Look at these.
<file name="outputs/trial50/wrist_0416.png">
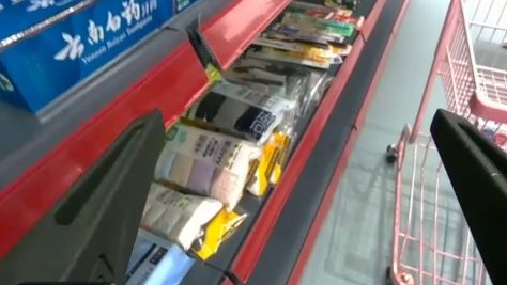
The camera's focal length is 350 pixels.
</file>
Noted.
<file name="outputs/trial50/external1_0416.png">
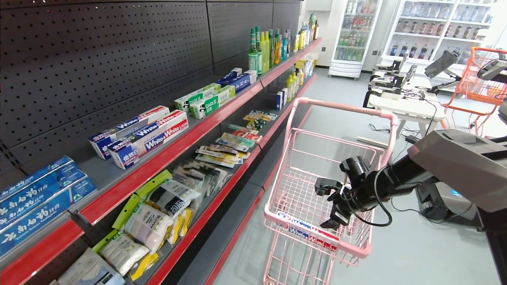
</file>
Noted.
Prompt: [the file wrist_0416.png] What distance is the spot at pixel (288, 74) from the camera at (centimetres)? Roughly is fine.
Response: ~85 centimeters.

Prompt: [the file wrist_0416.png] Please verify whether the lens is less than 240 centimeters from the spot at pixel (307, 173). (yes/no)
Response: Yes.

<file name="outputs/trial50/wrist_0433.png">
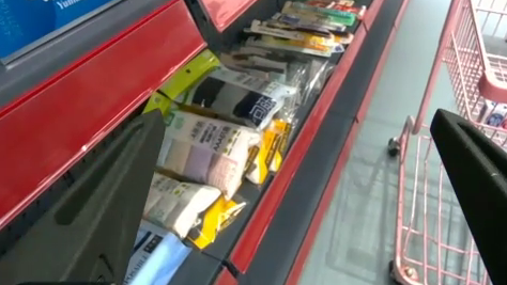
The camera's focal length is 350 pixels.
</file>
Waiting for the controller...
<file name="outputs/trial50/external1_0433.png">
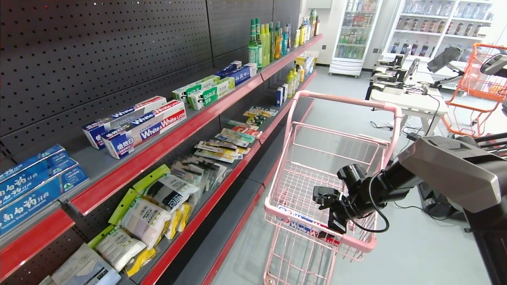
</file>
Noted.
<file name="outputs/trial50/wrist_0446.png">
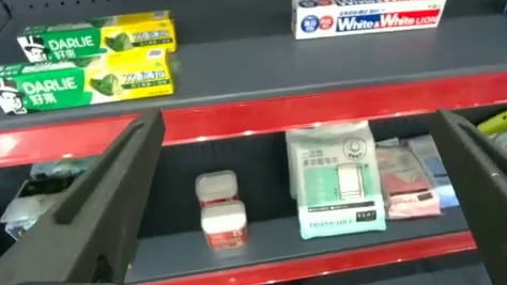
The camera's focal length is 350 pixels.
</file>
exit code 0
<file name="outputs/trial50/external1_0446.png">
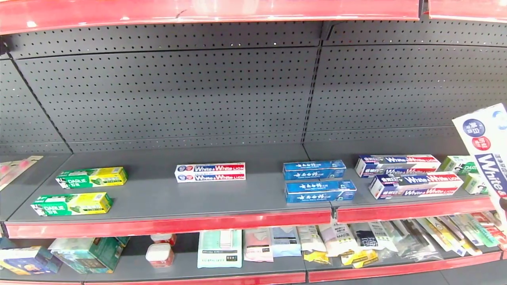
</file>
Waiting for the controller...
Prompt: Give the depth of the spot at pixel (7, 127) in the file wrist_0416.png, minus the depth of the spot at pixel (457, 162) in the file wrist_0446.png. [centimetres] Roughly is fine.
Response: 10 centimeters.

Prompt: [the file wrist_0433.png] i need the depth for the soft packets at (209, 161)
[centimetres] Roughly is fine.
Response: ~62 centimeters.

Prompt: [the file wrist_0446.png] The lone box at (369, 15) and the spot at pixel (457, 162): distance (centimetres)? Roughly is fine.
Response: ~41 centimeters.

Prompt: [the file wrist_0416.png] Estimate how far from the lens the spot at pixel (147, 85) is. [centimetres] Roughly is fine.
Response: ~24 centimeters.

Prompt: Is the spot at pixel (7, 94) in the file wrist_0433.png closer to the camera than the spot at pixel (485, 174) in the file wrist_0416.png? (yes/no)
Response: No.

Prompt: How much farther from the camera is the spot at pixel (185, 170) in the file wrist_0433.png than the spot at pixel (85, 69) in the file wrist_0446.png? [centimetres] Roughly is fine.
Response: 26 centimeters.

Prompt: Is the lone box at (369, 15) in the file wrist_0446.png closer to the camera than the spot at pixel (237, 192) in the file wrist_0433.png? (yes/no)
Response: Yes.

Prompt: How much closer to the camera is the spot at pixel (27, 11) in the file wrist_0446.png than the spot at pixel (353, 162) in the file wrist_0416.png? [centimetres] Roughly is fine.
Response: 76 centimeters.

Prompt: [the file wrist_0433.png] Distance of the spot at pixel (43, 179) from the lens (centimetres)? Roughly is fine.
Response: ~18 centimeters.

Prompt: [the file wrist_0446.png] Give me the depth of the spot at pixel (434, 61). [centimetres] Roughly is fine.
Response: ~41 centimeters.

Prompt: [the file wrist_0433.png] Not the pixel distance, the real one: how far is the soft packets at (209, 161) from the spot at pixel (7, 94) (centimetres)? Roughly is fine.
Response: ~45 centimeters.

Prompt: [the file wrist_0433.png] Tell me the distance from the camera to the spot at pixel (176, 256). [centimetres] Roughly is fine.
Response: ~53 centimeters.

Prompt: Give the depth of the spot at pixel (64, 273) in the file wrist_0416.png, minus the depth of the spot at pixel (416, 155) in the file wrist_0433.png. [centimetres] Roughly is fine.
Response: -125 centimeters.

